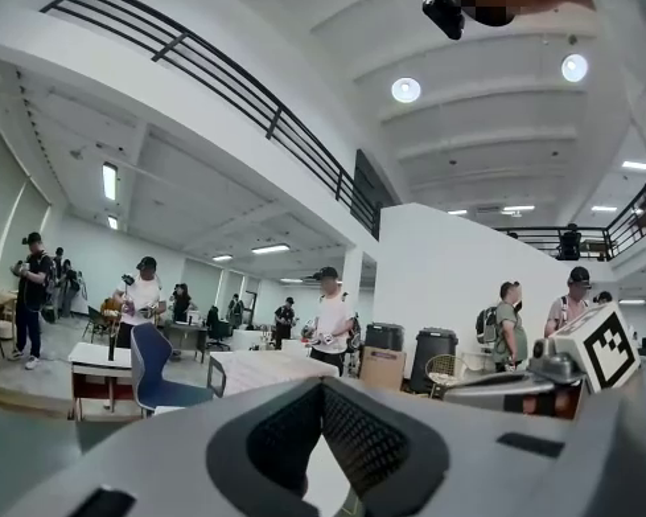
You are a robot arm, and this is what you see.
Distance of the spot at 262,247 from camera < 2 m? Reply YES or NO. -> NO
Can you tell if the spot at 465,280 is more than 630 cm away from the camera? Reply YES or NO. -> NO
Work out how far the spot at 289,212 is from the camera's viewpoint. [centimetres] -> Approximately 325.4 cm.
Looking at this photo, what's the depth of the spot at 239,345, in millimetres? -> Somewhere near 4693 mm.
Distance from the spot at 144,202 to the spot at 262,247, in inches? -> roughly 102.5 in
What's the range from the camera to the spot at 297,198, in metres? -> I'd estimate 2.368 m.
